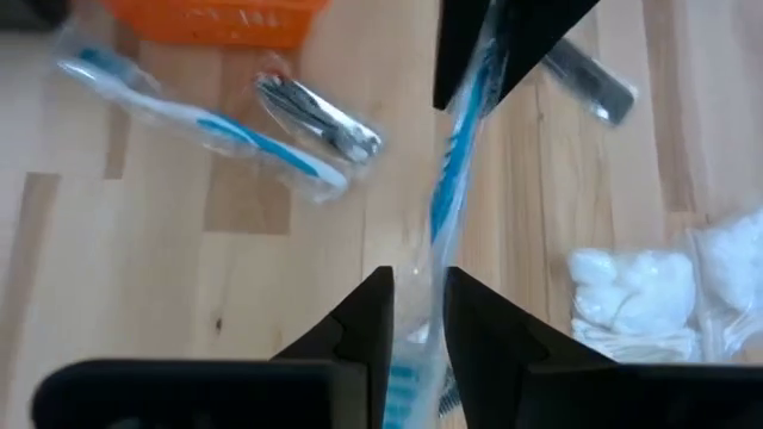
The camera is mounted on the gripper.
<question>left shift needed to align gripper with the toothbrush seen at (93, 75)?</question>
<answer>Yes.</answer>
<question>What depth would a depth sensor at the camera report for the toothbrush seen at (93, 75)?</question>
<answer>About 0.205 m.</answer>
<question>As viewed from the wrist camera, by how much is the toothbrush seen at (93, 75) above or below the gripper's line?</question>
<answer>0.054 m up.</answer>
